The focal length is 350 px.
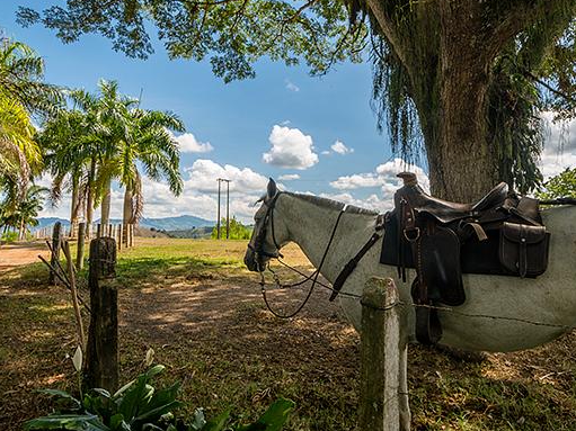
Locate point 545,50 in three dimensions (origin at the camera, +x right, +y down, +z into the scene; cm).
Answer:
(305, -197, 413)

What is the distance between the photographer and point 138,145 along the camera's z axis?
63.1 feet

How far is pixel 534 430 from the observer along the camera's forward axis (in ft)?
8.78

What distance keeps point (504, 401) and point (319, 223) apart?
210 cm

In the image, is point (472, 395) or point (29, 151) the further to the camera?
point (29, 151)

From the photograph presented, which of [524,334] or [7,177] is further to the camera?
[7,177]

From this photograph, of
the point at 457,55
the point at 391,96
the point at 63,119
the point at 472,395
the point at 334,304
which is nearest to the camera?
the point at 472,395

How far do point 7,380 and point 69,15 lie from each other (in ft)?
20.2

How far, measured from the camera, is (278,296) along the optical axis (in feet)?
22.5

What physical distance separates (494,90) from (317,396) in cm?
414

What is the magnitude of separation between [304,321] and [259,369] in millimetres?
1766

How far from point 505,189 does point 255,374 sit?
2659mm

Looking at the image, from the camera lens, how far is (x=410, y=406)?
2.85 meters

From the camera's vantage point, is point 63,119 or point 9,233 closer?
point 63,119

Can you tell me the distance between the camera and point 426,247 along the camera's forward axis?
90.5 inches

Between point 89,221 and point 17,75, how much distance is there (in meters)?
14.3

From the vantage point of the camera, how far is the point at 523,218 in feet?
7.27

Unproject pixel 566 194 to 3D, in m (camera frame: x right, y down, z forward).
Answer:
(7.91, -0.62, 10.10)

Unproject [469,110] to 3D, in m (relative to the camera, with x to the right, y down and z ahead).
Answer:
(2.05, -1.19, 3.94)

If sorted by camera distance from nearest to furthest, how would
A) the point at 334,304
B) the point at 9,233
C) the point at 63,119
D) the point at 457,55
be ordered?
the point at 457,55, the point at 334,304, the point at 63,119, the point at 9,233

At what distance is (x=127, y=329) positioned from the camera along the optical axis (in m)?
4.76

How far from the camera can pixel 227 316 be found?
543 cm

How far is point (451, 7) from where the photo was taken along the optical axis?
12.5ft
